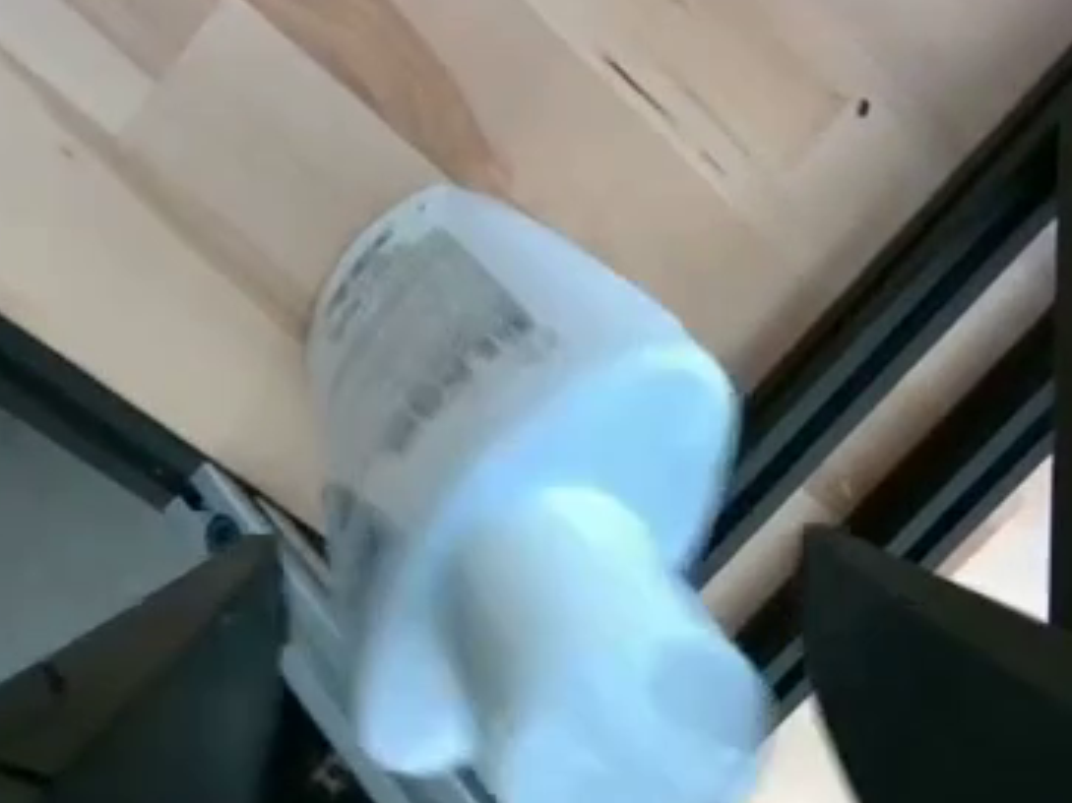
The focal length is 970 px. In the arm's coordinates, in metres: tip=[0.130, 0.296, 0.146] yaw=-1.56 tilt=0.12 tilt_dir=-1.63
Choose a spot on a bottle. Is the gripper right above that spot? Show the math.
Bottle: at (527, 400)
Spot straight below the gripper: (563, 585)
Error right in the picture: about -0.004 m
Error up in the picture: about 0.019 m
Picture right, in the arm's axes = (cos(yaw), sin(yaw)) = (cos(-1.56), sin(-1.56)) = (0.011, -1.000)
Picture up, in the arm's axes = (-sin(yaw), cos(yaw)) = (1.000, 0.011)
Move = error right * picture right + error up * picture up = -0.004 * (0.011, -1.000) + 0.019 * (1.000, 0.011) = (0.019, 0.004) m
Goal = tip + move = (0.130, 0.296) + (0.019, 0.004) = (0.149, 0.300) m
Distance to move = sqrt(0.019^2 + 0.004^2) = 0.019 m
Lined up (within 0.02 m)? 0.019 < 0.02, so yes
